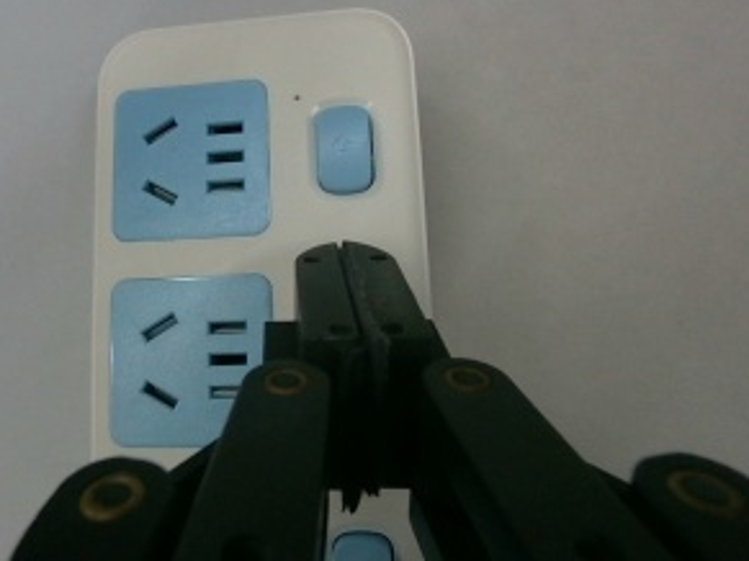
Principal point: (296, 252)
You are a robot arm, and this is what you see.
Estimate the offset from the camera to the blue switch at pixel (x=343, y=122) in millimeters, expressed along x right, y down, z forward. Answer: 10, -28, 119
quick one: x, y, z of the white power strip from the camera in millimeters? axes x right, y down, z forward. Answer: -8, -24, 121
